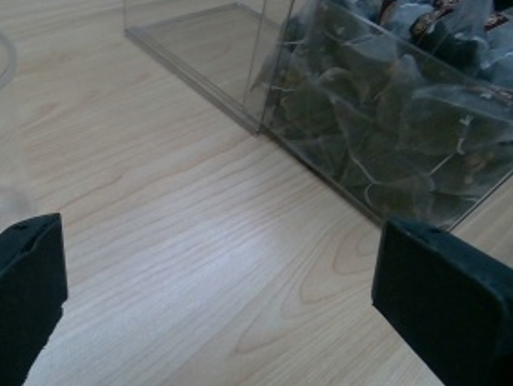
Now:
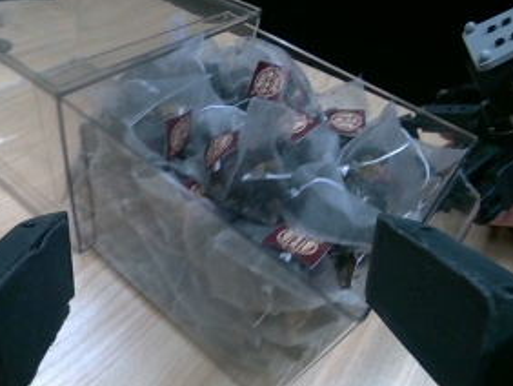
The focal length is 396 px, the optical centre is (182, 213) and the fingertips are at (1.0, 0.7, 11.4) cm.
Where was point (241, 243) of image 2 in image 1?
[443, 90]
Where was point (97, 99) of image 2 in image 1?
out of view
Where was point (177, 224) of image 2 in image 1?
[379, 85]
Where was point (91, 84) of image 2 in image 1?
out of view
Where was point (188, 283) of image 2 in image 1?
[370, 143]
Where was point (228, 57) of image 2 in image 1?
out of view
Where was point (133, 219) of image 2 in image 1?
[330, 89]
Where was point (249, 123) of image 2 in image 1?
out of view
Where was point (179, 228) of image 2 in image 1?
[379, 89]
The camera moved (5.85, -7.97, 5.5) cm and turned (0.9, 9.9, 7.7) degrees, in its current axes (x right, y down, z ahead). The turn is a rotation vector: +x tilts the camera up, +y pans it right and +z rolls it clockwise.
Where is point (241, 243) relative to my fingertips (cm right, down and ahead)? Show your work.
In image 1: (443, 90)
Lens distortion: small
Without the rotation = (443, 90) rotated by (-0.9, -9.9, -7.7) degrees = (337, 81)
Disparity in y = 81 - 243 = -162 px
Pixels from centre = 81 - 213 = -132 px
Depth = (focal length * move down - pixels from centre * move ahead) / disparity = (396 * (-7.97) - (-132) * 5.5) / (-162) = (-3156.12 - (-726)) / (-162) = -2430.12 / (-162) = 15.0 cm
Right of the camera = (x - centre x) * depth / focal length = (241 - 182) * 15.0 / 396 = 2.2 cm
Down from the camera = (y - centre y) * depth / focal length = (243 - 213) * 15.0 / 396 = 1.1 cm
From the fingertips = (right, down, depth) - fingertips = (2.2, 1.1, 15.0) - (1.0, 0.7, 11.4) = (1.2, 0.4, 3.6) cm
Would closing now pinch that exact spot? no
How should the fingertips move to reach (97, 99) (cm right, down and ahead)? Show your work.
In image 1: out of view, so can't triangulate
Depth by eye ≈ 17.4 cm
Right of the camera = (x - centre x) * depth / focal length = (97 - 182) * 17.4 / 396 = -3.7 cm
Down from the camera = (y - centre y) * depth / focal length = (99 - 213) * 17.4 / 396 = -5.0 cm
From the fingertips = (right, down, depth) - fingertips = (-3.7, -5.0, 17.4) - (1.0, 0.7, 11.4) = (-4.7, -5.7, 6.0) cm
Would closing now pinch that exact spot? no
